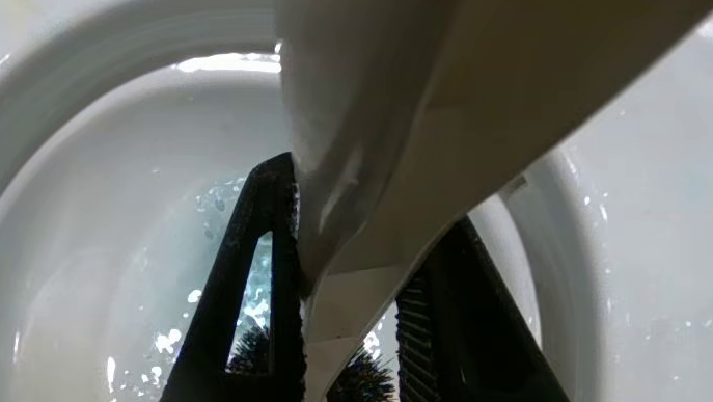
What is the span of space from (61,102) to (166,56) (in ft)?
0.19

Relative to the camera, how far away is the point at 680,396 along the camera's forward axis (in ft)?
0.89

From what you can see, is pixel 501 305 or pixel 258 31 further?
pixel 258 31

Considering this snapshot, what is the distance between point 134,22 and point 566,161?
0.661 feet

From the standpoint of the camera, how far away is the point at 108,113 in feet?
1.11

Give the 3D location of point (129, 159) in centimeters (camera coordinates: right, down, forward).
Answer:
(-12.8, -2.3, 36.3)

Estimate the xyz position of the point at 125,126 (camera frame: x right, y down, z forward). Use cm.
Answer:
(-12.5, -4.0, 35.0)

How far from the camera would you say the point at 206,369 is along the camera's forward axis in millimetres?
80

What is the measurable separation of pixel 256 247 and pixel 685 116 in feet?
0.85

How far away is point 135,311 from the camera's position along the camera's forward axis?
393 mm

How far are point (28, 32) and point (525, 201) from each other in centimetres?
23.9

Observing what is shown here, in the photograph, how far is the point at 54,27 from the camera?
277 mm

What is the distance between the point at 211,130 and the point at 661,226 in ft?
0.76

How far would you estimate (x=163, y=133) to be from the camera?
0.36m

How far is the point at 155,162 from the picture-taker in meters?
0.38

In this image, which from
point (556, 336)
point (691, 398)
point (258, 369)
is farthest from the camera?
point (556, 336)

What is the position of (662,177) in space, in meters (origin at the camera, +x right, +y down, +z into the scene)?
(0.127, -0.010, 0.296)

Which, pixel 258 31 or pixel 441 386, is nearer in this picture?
pixel 441 386

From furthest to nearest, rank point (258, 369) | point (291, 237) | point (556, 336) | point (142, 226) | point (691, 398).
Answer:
point (142, 226) → point (556, 336) → point (691, 398) → point (291, 237) → point (258, 369)

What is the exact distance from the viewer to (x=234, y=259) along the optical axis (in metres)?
0.10

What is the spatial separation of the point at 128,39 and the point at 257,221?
0.780 ft

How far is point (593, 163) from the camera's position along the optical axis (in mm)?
293
